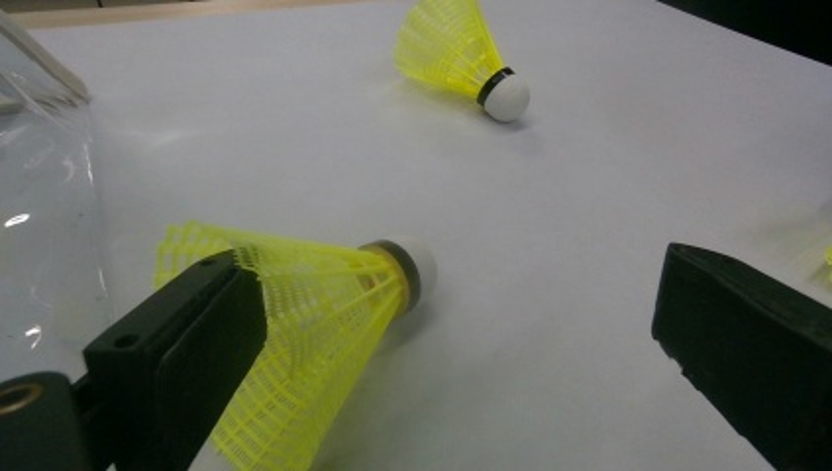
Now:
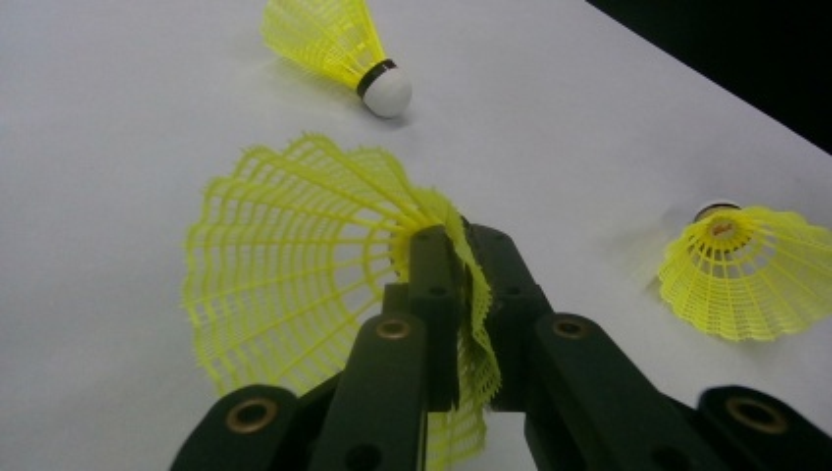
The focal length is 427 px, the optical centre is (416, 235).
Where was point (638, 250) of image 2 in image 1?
[794, 239]
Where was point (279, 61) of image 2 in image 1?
[405, 82]
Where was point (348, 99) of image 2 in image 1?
[469, 108]
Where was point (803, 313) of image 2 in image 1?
out of view
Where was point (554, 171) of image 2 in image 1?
[682, 166]
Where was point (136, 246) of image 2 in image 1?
[302, 223]
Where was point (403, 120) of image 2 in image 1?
[522, 123]
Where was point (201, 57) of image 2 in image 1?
[340, 82]
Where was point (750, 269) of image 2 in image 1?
out of view
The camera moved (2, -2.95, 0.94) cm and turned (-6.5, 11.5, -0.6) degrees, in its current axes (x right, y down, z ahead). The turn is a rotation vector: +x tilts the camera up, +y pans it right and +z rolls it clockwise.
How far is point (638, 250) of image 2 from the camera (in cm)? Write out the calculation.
In image 1: (794, 239)
Lens distortion: small
With the camera's turn undone = (794, 239) rotated by (6.5, -11.5, 0.6) degrees = (664, 196)
Disparity in y = 196 - 250 = -54 px
Pixels from centre = 196 - 235 = -39 px
Depth = (focal length * move down - pixels from centre * move ahead) / disparity = (427 * (-2.95) - (-39) * 0.94) / (-54) = (-1259.65 - (-36.66)) / (-54) = -1222.99 / (-54) = 22.6 cm
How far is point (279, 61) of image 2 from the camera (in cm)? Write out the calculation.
In image 1: (405, 82)
Lens distortion: small
With the camera's turn undone = (405, 82) rotated by (6.5, -11.5, 0.6) degrees = (317, 19)
Disparity in y = 19 - 61 = -42 px
Pixels from centre = 19 - 235 = -216 px
Depth = (focal length * move down - pixels from centre * move ahead) / disparity = (427 * (-2.95) - (-216) * 0.94) / (-42) = (-1259.65 - (-203.04)) / (-42) = -1056.61 / (-42) = 25.2 cm
